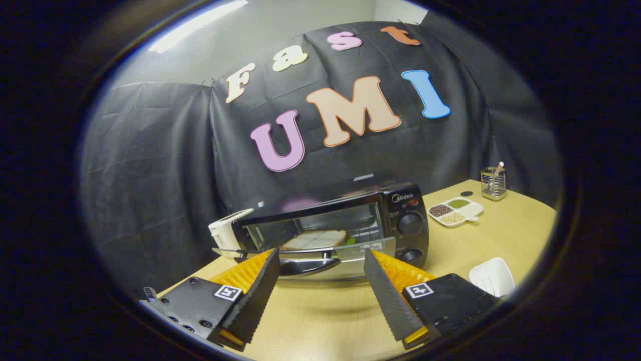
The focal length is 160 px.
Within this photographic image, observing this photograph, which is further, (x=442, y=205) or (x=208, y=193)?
(x=208, y=193)

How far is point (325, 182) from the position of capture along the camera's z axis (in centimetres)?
74.1

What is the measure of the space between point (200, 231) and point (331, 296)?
892 millimetres

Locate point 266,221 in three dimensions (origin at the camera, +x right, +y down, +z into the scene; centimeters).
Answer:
(-9.8, 6.5, 25.5)

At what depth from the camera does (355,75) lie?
1.912 ft

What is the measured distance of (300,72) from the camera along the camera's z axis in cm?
65.1

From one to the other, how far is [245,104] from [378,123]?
2.532 ft

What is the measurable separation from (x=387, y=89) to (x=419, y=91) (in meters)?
0.155

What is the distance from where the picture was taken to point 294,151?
0.748 metres

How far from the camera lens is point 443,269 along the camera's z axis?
206mm

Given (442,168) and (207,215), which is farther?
(207,215)

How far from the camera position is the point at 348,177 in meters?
0.708

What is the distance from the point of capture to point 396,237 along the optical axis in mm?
209

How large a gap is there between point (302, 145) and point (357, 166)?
274 millimetres

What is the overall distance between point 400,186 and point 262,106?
871mm

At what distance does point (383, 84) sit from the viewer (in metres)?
0.563

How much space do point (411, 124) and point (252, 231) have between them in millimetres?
710

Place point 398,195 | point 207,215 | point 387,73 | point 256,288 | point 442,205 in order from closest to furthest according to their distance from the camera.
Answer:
1. point 256,288
2. point 398,195
3. point 442,205
4. point 387,73
5. point 207,215

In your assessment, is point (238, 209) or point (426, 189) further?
point (238, 209)

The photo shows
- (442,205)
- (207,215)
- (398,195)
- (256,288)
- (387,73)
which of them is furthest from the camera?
(207,215)

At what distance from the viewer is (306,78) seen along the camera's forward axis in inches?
25.59

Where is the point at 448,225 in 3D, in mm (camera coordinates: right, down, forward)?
(322, 114, 327)

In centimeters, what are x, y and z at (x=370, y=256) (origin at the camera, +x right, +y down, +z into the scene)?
(4.0, 7.1, 12.9)
